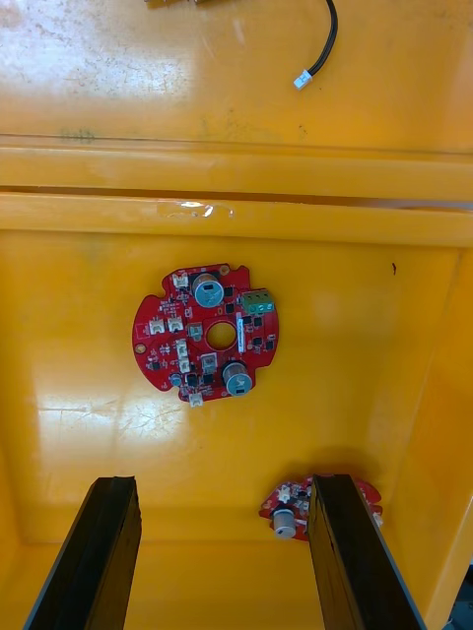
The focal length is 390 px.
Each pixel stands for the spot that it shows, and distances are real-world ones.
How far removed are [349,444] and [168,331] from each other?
6.50 inches

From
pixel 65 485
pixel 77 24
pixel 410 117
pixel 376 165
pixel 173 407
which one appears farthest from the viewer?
pixel 65 485

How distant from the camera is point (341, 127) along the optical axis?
0.683ft

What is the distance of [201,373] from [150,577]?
184mm

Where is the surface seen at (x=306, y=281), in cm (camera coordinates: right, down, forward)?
(4.9, -1.5, 23.9)

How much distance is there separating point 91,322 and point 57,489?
0.491 ft

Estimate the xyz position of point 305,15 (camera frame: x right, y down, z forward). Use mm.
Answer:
(39, -143, 189)

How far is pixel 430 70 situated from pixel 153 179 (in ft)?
0.53

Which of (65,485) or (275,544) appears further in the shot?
(275,544)

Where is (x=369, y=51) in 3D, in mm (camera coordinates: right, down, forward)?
(72, -130, 195)

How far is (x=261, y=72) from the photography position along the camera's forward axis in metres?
0.20

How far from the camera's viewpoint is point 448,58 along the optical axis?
19.8 cm

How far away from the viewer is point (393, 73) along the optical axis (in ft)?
0.65

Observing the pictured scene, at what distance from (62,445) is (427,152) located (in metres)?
0.31

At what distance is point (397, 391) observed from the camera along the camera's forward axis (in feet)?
0.90

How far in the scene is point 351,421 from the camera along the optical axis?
0.28 metres

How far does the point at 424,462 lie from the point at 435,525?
4.0 cm

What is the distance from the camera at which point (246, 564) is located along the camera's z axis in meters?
0.31

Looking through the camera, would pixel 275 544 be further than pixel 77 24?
Yes

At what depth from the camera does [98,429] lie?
276 mm

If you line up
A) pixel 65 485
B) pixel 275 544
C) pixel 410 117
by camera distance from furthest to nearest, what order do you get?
pixel 275 544
pixel 65 485
pixel 410 117

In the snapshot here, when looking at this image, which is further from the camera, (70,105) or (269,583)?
(269,583)

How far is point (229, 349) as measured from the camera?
24.8 centimetres
